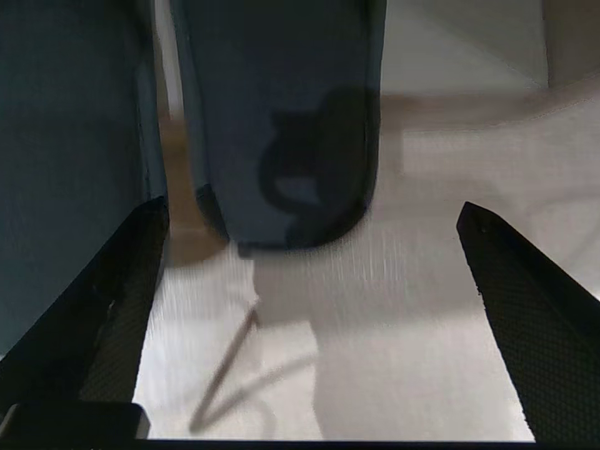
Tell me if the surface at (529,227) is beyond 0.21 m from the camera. yes
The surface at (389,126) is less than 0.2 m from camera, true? no
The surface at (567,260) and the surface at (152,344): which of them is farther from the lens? The surface at (567,260) is more distant.
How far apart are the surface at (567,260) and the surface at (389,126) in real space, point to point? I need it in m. Best guess: 0.154 m.
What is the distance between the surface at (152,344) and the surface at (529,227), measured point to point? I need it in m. That's roughly 0.252 m.
